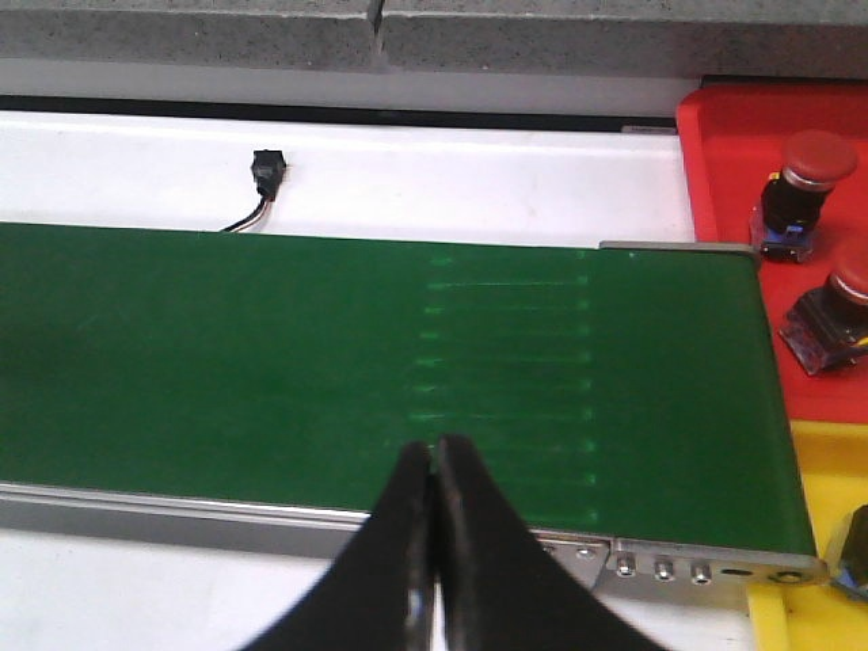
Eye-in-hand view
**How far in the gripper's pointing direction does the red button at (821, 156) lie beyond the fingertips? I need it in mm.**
About 269 mm.

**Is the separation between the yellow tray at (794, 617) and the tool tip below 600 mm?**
yes

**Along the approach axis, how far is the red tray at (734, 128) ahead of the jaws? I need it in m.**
Around 0.391 m to go.

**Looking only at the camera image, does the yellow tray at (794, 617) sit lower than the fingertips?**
Yes.

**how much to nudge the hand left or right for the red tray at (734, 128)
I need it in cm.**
Looks like 20.8 cm to the right.

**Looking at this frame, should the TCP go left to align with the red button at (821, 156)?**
no

